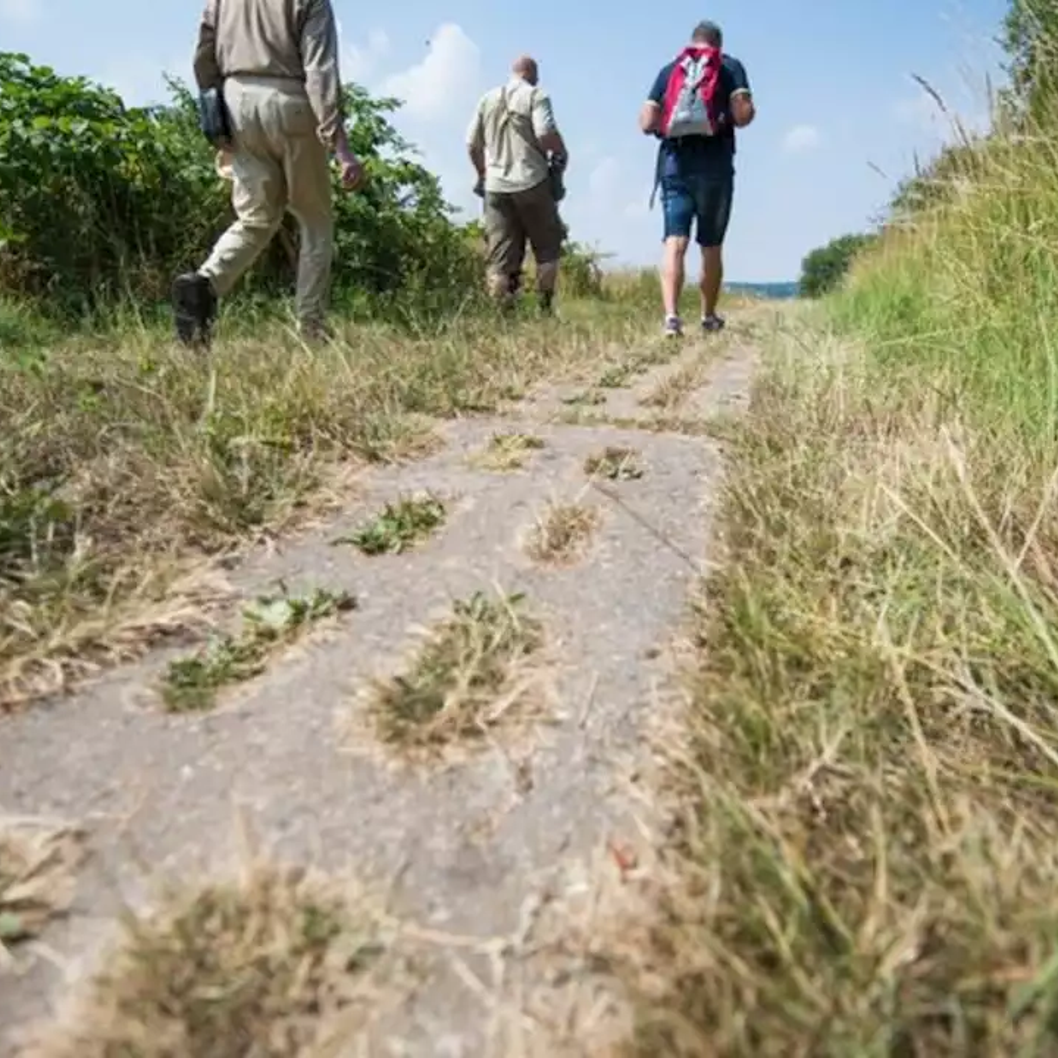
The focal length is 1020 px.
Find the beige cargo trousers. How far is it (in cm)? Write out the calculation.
Position in the image: (276, 191)
Edges: (266, 78), (300, 326)
Span in pixels = sqrt((300 - 266)^2 + (326 - 78)^2) = 250 px
Real span: about 107.5 cm
Distance = focal length * real span / span in pixels = 1020 * 107.5 / 250 = 438.6 cm
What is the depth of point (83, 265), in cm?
550.7
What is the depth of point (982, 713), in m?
1.842
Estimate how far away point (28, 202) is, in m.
5.288
